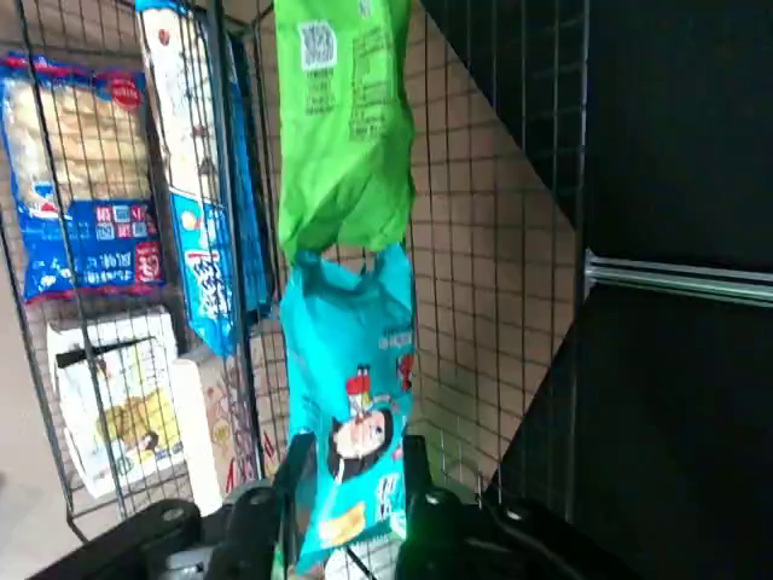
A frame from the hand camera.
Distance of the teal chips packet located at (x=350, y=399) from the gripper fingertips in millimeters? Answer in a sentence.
The distance separating the teal chips packet located at (x=350, y=399) from the fingertips is 21 millimetres.

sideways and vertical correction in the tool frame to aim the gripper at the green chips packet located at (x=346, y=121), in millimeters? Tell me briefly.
Move 6 millimetres to the left and 112 millimetres up.

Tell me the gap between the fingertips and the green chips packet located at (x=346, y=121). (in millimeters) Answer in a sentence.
The separation between the fingertips and the green chips packet located at (x=346, y=121) measures 113 millimetres.

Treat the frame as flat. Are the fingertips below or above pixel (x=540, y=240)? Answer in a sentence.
In the frame, the fingertips are below pixel (x=540, y=240).

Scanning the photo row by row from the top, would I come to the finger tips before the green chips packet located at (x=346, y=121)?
No.

